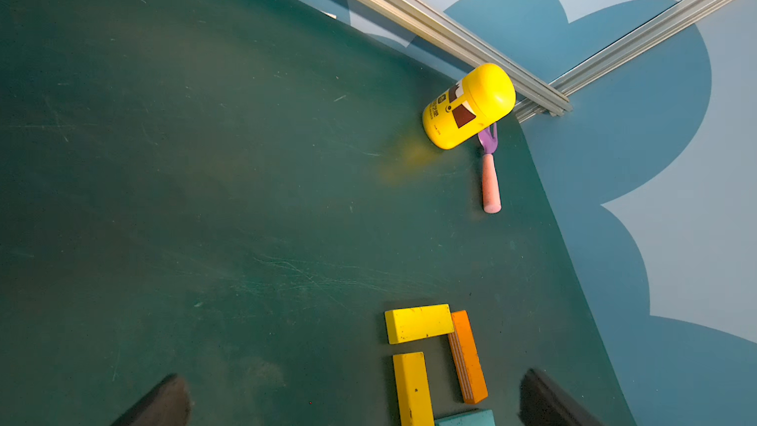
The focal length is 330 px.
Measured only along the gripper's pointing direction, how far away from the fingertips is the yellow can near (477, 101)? About 0.355m.
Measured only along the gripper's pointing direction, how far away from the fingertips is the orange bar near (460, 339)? About 0.187m.
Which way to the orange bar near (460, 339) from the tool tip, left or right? Right.
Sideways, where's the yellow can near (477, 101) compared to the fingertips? 0.155m right.
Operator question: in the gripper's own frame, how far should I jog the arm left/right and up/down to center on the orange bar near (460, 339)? 0.115m right and 0.217m down.
